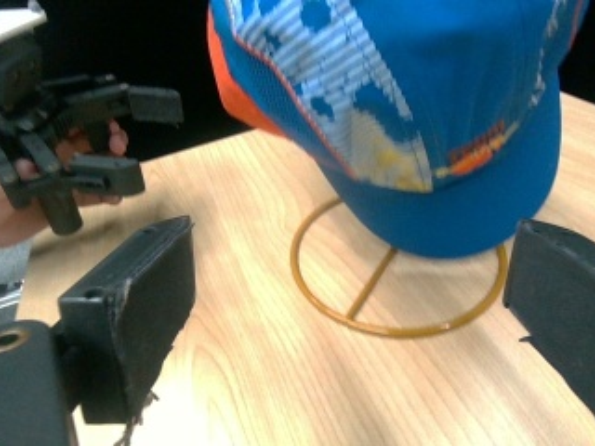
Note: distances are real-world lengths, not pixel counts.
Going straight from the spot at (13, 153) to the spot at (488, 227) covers 308 millimetres.
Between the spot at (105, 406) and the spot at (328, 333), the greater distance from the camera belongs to the spot at (328, 333).
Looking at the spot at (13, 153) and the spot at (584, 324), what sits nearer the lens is the spot at (584, 324).
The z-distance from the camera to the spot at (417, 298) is 271 millimetres.
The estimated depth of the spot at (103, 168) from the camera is 241 millimetres.
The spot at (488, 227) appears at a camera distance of 256 millimetres.
